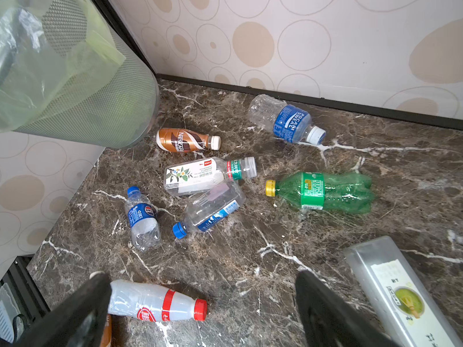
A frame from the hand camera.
If I slice the image with a vertical cut through the gripper, which piece, left or right, would contain the green bottle at 313,190?

right

If they were matching objects, which would take up more pixels in this wrist-camera shot, the brown bottle at 174,140 or the green bottle at 313,190?

the green bottle

If this camera image were flipped horizontally twice, which side of the green bottle at 313,190 would the brown bottle at 174,140 be on: right or left?

left

Measuring the gap starting at the brown bottle at 174,140 and ending at the gripper, which direction would the ruler point, from the camera's view, right or left?

right

